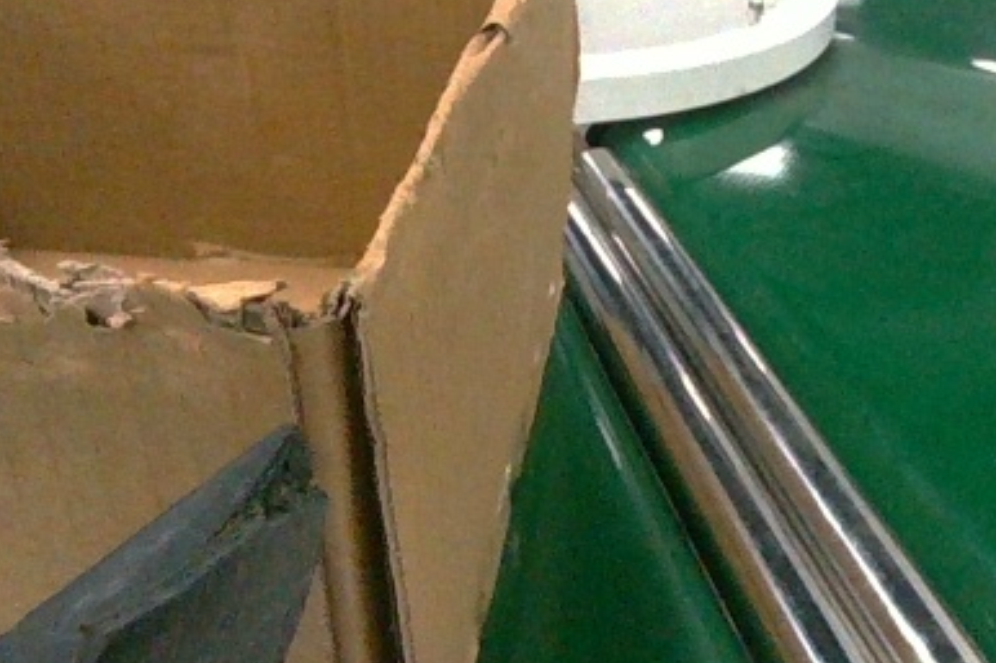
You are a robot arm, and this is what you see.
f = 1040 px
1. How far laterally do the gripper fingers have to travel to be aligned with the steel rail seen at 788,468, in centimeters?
Around 4.4 centimeters right.
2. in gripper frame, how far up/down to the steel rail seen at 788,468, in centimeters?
The gripper should go 23.1 centimeters down.
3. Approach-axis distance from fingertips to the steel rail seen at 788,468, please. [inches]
9.7 inches.
